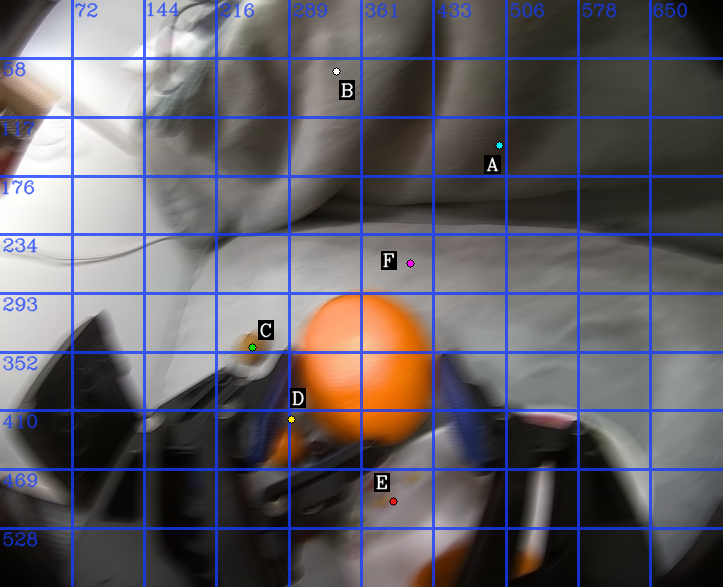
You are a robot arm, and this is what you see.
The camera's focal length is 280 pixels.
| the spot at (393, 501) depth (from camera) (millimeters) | 126 |
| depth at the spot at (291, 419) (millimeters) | 203 |
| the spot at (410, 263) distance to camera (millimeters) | 202 |
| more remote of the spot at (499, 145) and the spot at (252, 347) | spot at (252, 347) |
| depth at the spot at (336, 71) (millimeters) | 103 |
